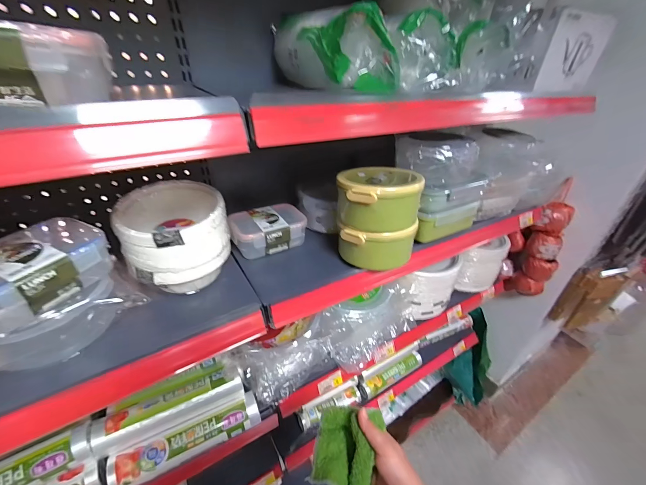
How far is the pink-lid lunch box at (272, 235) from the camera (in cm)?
61.2
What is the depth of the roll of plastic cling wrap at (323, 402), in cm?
87.5
